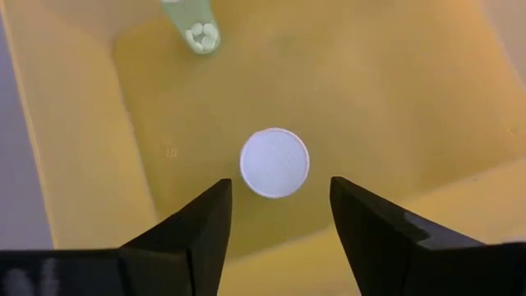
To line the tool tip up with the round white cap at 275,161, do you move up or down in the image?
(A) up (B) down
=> (A)
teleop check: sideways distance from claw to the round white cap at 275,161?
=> 0.5 centimetres to the left
